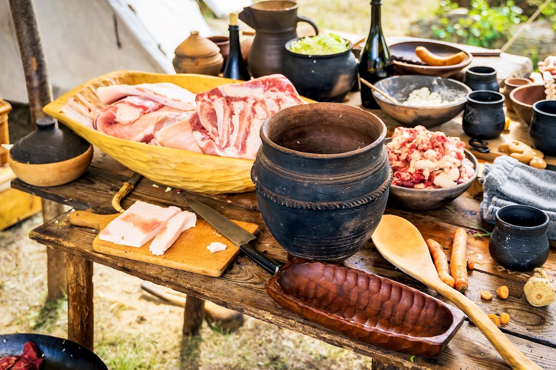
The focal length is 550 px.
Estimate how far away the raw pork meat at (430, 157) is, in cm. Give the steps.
Opposite edges: (389, 160), (470, 160)
Physical size ~ 28.1 cm
Apparent size = 470 - 389 = 81 px
Depth = focal length * physical size / apparent size = 550 * 28.1 / 81 = 190.8 cm
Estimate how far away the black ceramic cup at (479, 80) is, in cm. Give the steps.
Opposite edges: (463, 82), (497, 82)
Physical size ~ 15.9 cm
Apparent size = 497 - 463 = 34 px
Depth = focal length * physical size / apparent size = 550 * 15.9 / 34 = 257.2 cm
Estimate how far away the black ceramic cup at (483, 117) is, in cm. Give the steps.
Opposite edges: (483, 90), (483, 139)
Physical size ~ 20.8 cm
Apparent size = 139 - 90 = 49 px
Depth = focal length * physical size / apparent size = 550 * 20.8 / 49 = 233.5 cm
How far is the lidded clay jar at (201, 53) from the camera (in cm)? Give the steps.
Opposite edges: (172, 60), (223, 60)
Physical size ~ 25.4 cm
Apparent size = 223 - 172 = 51 px
Depth = focal length * physical size / apparent size = 550 * 25.4 / 51 = 273.9 cm
